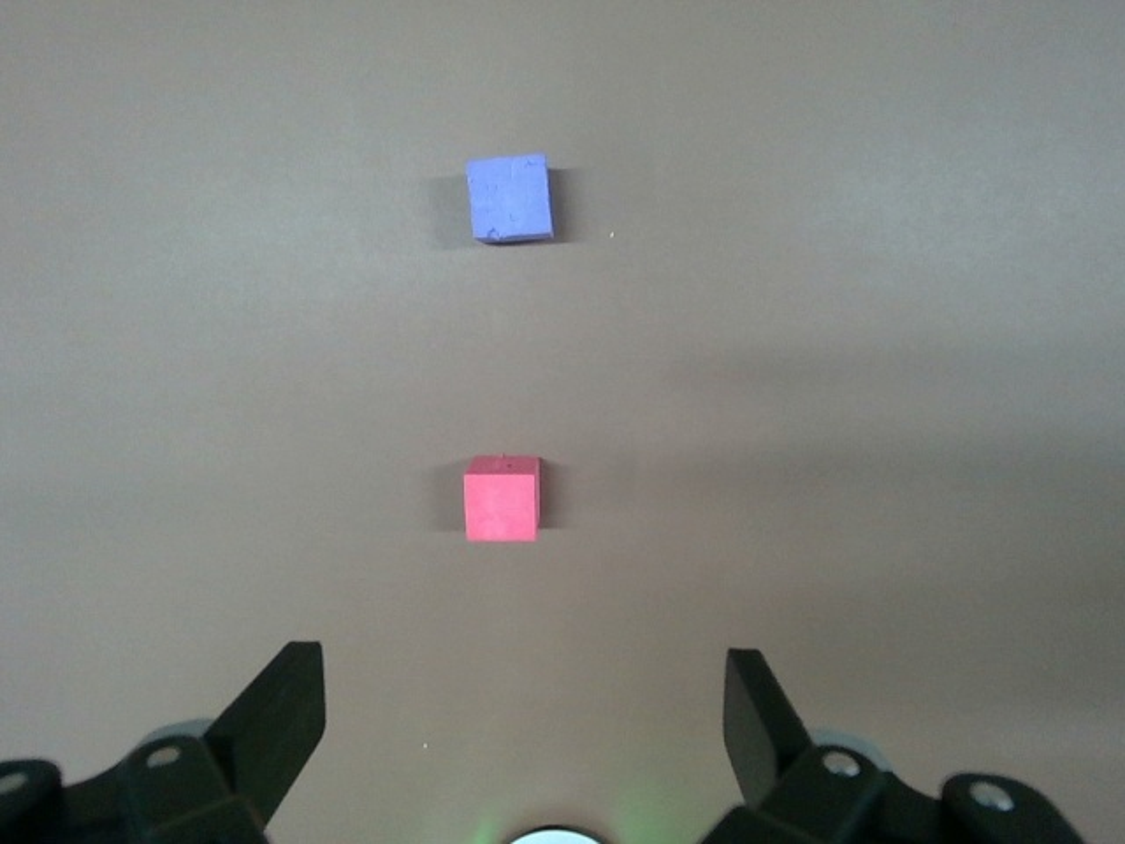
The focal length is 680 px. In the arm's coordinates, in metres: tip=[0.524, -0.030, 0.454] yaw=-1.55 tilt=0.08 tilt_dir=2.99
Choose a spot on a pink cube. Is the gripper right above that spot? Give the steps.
Pink cube: pixel (501, 484)
Spot straight below the gripper: (563, 413)
Error right in the picture ≈ -0.052 m
Error up in the picture ≈ -0.051 m
Picture right, in the arm's axes = (cos(yaw), sin(yaw)) = (cos(-1.55), sin(-1.55)) = (0.021, -1.000)
Picture up, in the arm's axes = (-sin(yaw), cos(yaw)) = (1.000, 0.021)
Move = error right · picture right + error up · picture up = -0.052 · (0.021, -1.000) + (-0.051) · (1.000, 0.021) = (-0.052, 0.051) m
New position = tip + move = (0.524, -0.030) + (-0.052, 0.051) = (0.472, 0.021) m
Length of the move = √((-0.052)² + 0.051²) = 0.073 m
Lined up (within 0.02 m)? 0.073 ≥ 0.02, so no
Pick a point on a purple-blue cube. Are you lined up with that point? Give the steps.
Purple-blue cube: pixel (510, 194)
Spot straight below the gripper: (563, 413)
Error right in the picture ≈ -0.036 m
Error up in the picture ≈ 0.181 m
Picture right, in the arm's axes = (cos(yaw), sin(yaw)) = (cos(-1.55), sin(-1.55)) = (0.021, -1.000)
Picture up, in the arm's axes = (-sin(yaw), cos(yaw)) = (1.000, 0.021)
Move = error right · picture right + error up · picture up = -0.036 · (0.021, -1.000) + 0.181 · (1.000, 0.021) = (0.180, 0.040) m
New position = tip + move = (0.524, -0.030) + (0.180, 0.040) = (0.704, 0.010) m
Length of the move = √(0.180² + 0.040²) = 0.184 m
Lined up (within 0.02 m)? 0.184 ≥ 0.02, so no
